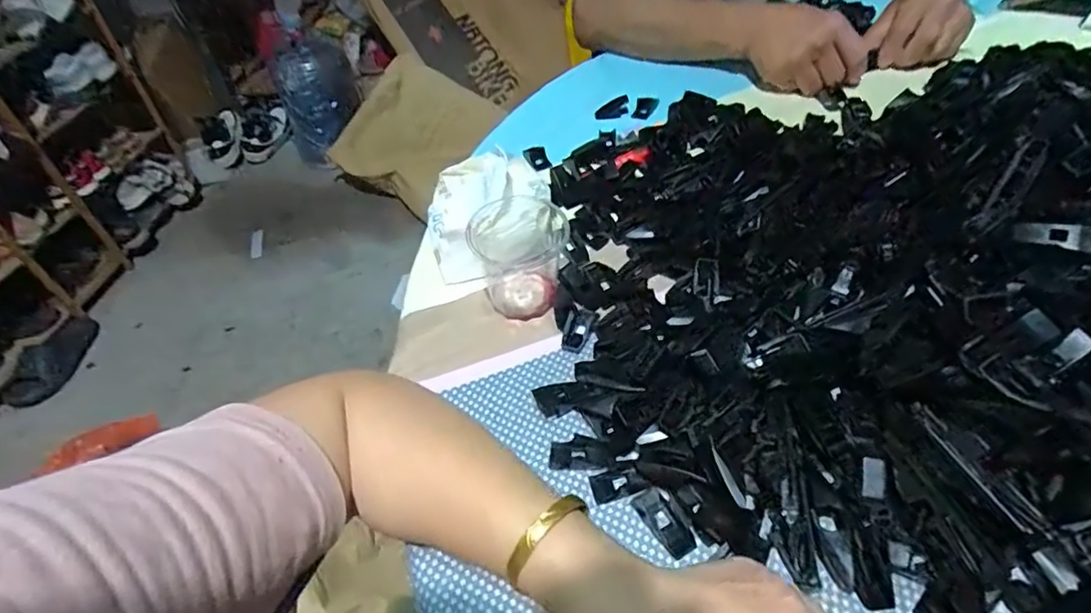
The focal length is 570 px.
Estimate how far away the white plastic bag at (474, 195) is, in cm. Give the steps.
Edges: (537, 173), (443, 281)
Actual size ≈ 12.5 cm
Size in the image = √((537 − 443)² + (281 − 173)²) = 143 px
Distance = focal length × actual size / size in the image = 570 × 12.5 / 143 = 49.8 cm
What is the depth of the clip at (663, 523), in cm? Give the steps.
Edges: (641, 492), (688, 554)
Actual size ≈ 4.4 cm
Size in the image = √((688 − 641)² + (554 − 492)²) = 78 px
Distance = focal length × actual size / size in the image = 570 × 4.4 / 78 = 32.2 cm
